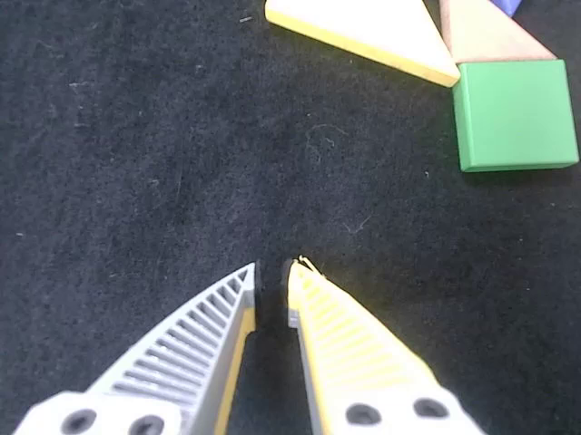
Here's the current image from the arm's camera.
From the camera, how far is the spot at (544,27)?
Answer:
14.6 centimetres
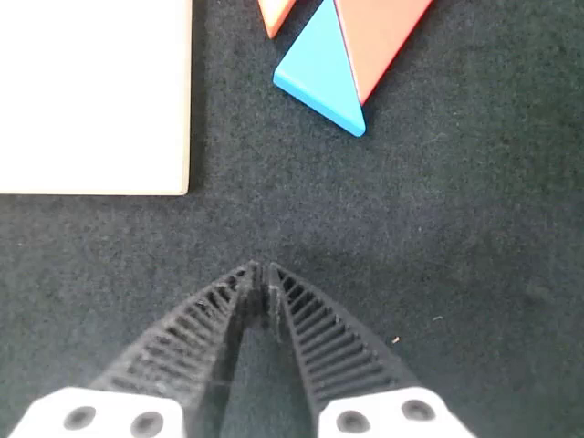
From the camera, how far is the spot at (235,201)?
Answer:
14.1 centimetres
